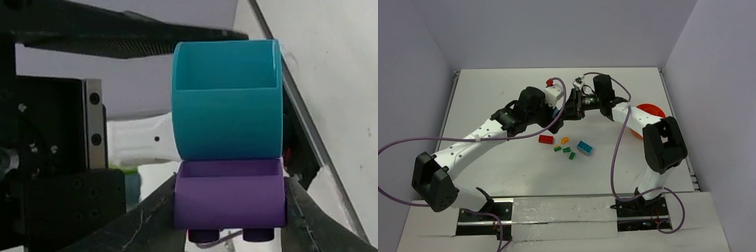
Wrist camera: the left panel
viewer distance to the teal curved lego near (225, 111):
119 mm
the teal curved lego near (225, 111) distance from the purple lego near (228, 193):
23 mm
